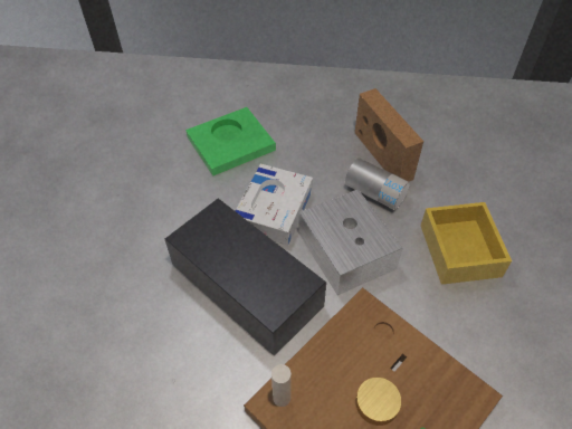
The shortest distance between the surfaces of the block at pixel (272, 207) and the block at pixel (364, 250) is 0.5 centimetres.
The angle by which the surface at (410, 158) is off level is 90°.
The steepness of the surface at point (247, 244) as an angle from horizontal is 0°.
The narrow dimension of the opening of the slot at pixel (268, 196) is 2.7 centimetres.
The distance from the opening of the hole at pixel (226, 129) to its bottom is 1.0 centimetres.
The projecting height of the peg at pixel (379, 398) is 1.2 centimetres.
